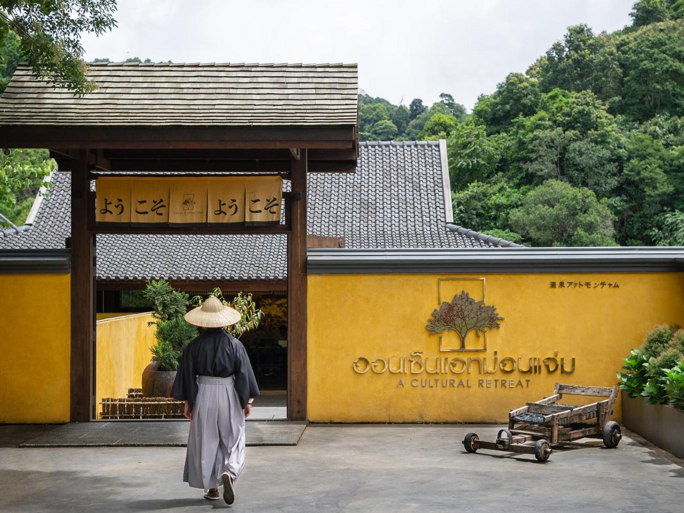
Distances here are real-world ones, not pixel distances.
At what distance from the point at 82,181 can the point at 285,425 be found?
12.8 feet

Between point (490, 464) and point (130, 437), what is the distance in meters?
3.98

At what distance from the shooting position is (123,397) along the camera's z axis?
14.6 m

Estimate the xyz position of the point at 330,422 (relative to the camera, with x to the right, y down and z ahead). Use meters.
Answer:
(-0.14, 2.07, 10.30)

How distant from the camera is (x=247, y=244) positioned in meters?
21.7

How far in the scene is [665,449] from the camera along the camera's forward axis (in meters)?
8.63

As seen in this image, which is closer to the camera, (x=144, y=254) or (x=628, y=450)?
(x=628, y=450)

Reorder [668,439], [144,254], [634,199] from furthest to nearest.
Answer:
1. [634,199]
2. [144,254]
3. [668,439]

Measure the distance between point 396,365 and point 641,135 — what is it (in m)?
32.2

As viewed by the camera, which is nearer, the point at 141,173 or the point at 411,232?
the point at 141,173

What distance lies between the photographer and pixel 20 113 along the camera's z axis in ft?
31.9

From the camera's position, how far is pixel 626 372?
10127 mm

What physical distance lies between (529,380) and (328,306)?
267 centimetres

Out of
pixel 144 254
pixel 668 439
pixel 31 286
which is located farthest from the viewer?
pixel 144 254

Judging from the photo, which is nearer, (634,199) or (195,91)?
(195,91)

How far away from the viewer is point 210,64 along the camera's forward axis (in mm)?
11102

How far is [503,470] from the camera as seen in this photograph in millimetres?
7713

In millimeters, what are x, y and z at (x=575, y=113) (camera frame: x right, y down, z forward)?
(10995, -6715, 39093)

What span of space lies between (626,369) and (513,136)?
34428mm

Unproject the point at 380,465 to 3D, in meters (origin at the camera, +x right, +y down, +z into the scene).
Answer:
(0.37, 2.01, 7.97)

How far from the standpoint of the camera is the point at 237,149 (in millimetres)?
10748

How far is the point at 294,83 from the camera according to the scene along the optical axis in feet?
34.8

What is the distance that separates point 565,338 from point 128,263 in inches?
510
